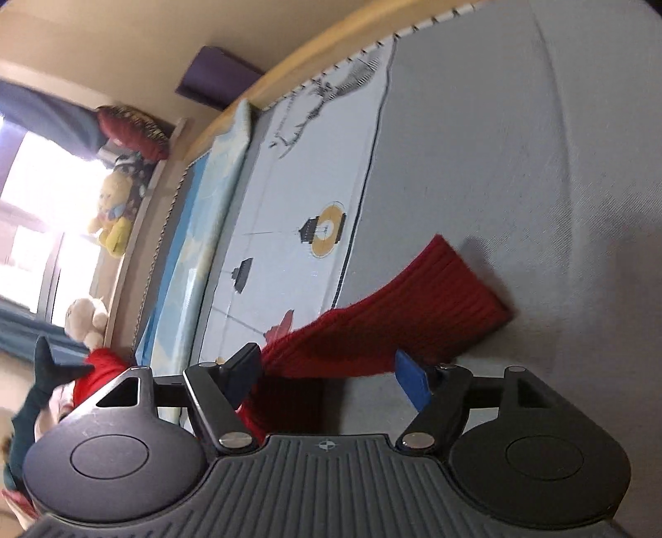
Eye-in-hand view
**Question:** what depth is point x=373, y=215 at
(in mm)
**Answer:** About 279 mm from the camera.

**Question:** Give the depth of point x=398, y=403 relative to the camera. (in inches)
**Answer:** Point x=398, y=403 sits about 8.1 in away.

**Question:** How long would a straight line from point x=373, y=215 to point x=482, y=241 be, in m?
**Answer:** approx 0.112 m

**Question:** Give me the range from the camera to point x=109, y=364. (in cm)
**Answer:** Close to 85.4 cm.

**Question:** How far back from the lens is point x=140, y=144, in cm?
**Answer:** Depth: 103.0 cm.

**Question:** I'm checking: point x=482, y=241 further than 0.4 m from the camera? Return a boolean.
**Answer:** false

